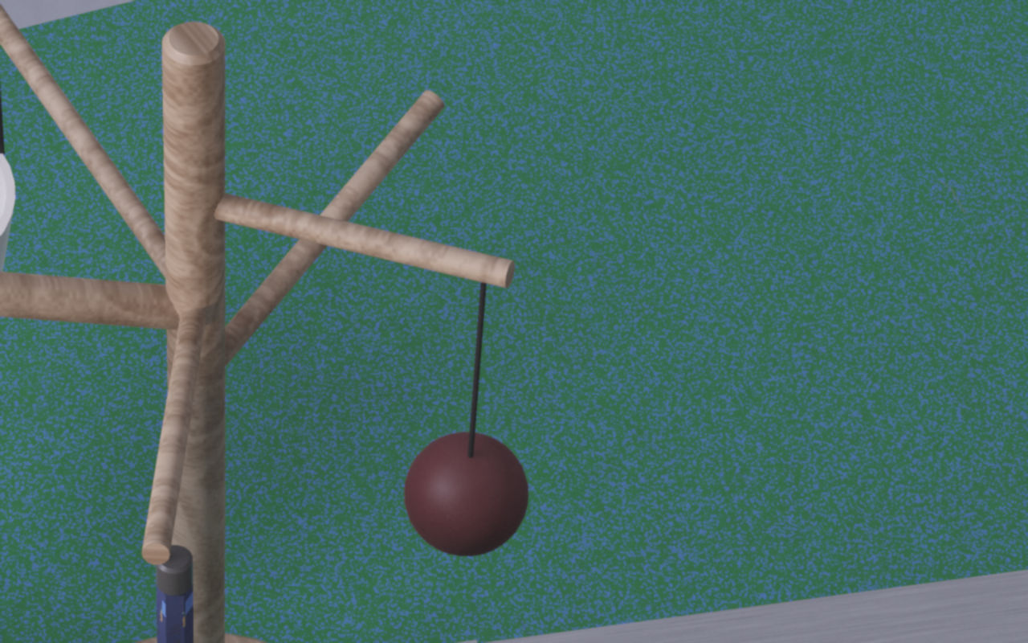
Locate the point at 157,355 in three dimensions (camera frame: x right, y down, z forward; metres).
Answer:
(-0.144, 0.014, 1.488)

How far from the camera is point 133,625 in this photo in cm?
139.3

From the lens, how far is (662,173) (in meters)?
1.576

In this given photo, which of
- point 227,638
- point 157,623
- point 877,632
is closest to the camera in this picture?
point 877,632

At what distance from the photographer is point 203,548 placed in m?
1.229

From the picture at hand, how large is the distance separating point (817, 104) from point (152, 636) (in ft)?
1.342

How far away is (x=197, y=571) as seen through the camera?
1.237 metres

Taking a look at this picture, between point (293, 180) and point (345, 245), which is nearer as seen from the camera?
point (345, 245)

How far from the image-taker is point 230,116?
62.36 inches

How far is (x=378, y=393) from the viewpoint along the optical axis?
1481 millimetres

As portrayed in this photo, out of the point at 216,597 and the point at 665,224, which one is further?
the point at 665,224

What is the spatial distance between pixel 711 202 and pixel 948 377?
0.437ft

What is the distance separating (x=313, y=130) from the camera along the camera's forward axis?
1.581m

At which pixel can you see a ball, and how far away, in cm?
[466,494], 115.4 cm

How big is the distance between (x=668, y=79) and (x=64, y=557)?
371 mm

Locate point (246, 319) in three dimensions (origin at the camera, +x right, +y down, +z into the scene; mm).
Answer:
(-86, -1, 1184)

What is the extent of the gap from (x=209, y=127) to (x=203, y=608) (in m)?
0.227

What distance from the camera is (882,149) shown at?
62.75 inches
